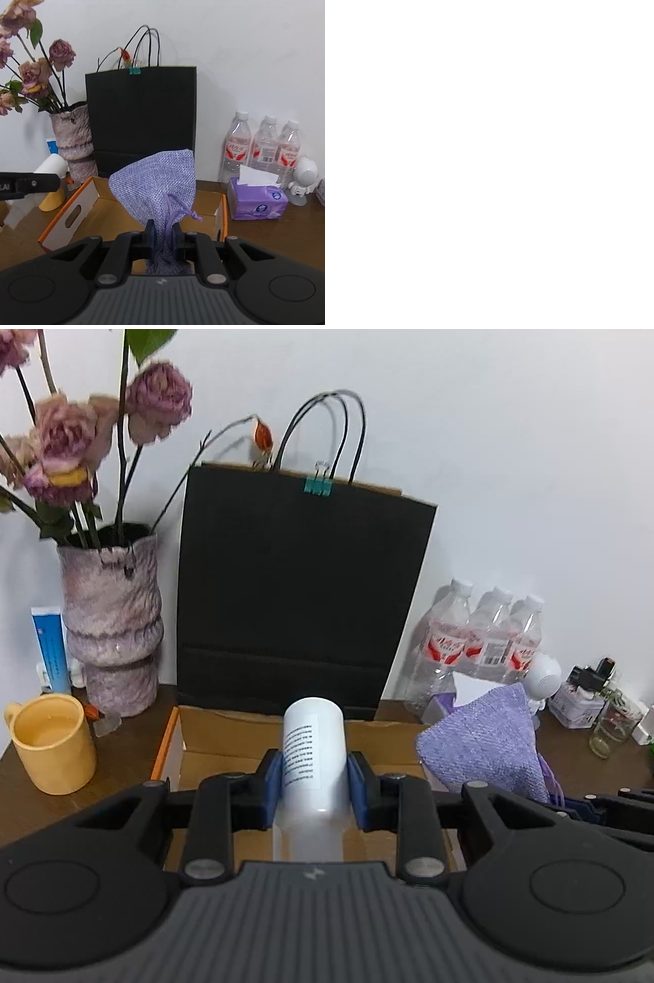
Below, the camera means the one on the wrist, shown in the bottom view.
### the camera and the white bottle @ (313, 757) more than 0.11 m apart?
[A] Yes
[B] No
A

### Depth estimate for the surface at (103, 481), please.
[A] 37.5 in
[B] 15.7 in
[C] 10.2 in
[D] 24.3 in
B

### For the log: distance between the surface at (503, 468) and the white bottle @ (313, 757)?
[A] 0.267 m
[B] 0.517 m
B

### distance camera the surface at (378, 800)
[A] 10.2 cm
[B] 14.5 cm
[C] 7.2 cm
A

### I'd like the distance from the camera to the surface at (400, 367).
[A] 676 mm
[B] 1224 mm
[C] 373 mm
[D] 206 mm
C

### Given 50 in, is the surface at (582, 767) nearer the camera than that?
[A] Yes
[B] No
A

